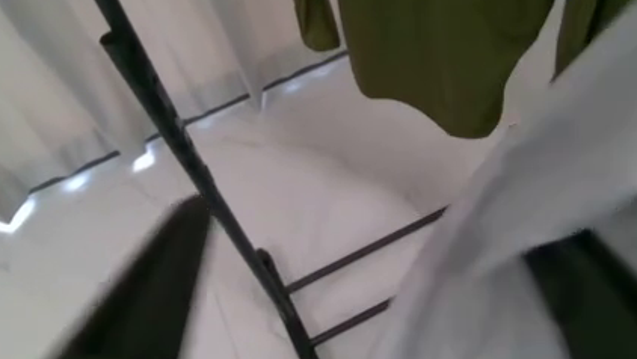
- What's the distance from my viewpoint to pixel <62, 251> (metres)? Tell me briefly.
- I'd say 1.33 meters.
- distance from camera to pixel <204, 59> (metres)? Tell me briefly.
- Roughly 1.47 meters.
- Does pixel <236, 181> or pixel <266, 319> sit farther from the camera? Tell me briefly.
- That would be pixel <236, 181>.
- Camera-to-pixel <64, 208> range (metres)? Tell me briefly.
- I'd estimate 1.43 meters.
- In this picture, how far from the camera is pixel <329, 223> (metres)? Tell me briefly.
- 1.23 meters from the camera.
